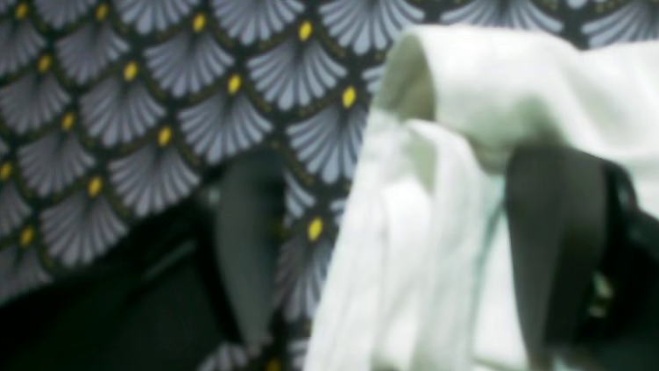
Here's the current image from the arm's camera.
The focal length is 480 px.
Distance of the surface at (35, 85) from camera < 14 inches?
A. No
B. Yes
B.
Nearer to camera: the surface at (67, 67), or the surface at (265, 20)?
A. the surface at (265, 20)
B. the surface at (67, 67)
A.
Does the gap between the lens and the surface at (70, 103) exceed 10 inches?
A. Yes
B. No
B.
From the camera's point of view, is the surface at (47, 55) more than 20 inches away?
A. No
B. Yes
A.
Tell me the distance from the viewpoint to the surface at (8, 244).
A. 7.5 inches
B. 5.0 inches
A.
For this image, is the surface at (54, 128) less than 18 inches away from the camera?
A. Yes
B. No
A.
